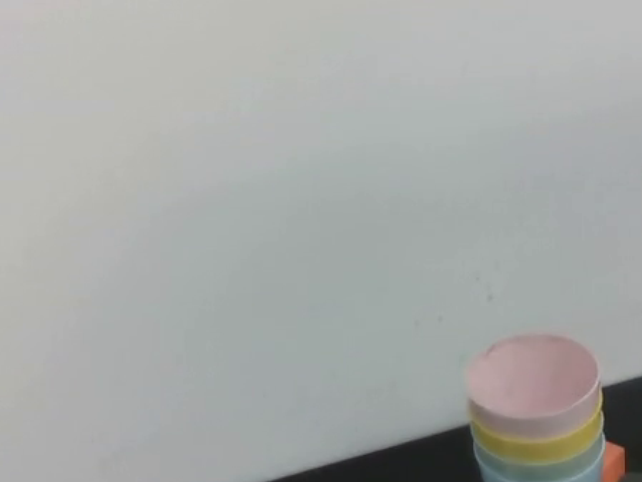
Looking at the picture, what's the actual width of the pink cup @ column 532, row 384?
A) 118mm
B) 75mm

B) 75mm

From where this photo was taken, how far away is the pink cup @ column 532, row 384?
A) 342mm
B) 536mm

B) 536mm

